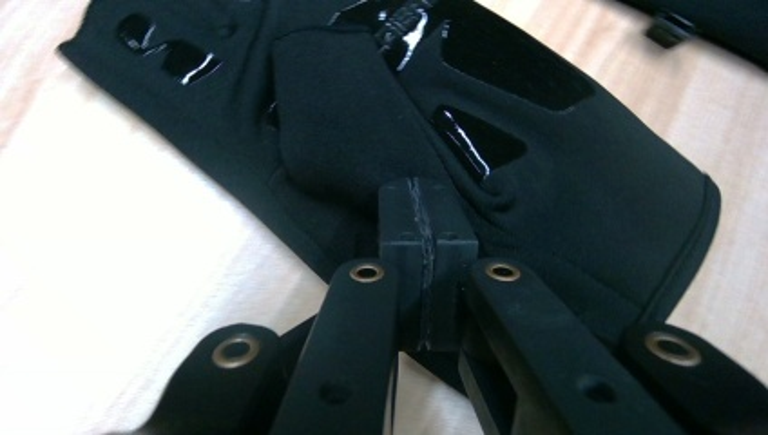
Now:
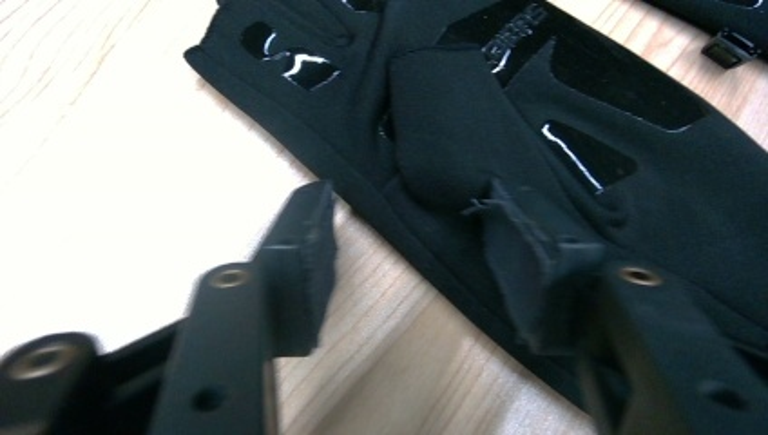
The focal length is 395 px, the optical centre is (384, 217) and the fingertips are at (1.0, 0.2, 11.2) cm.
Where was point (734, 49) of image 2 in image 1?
[674, 30]
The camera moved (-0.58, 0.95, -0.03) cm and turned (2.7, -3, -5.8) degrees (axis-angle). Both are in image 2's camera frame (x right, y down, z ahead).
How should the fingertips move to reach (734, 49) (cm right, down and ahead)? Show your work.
Same point in image 1: (674, 30)
Lens distortion: small
With the camera's turn undone = (674, 30) rotated by (-2.7, 3, 5.8) degrees = (718, 77)
Parallax in y = 77 - 49 = 28 px
Pixels from centre = 77 - 217 = -140 px
Depth = (focal length · move down - pixels from centre · move ahead) / parallax = (395 · 0.95 - (-140) · (-0.03)) / 28 = (375.25 - 4.2) / 28 = 371.05 / 28 = 13.3 cm
Right of the camera = (x - centre x) · depth / focal length = (734 - 384) · 13.3 / 395 = 11.8 cm
Down from the camera = (y - centre y) · depth / focal length = (49 - 217) · 13.3 / 395 = -5.7 cm
Offset = (right, down, depth) - fingertips = (11.8, -5.7, 13.3) - (1.0, 0.2, 11.2) = (10.8, -5.9, 2.1) cm
Between the fingers? no
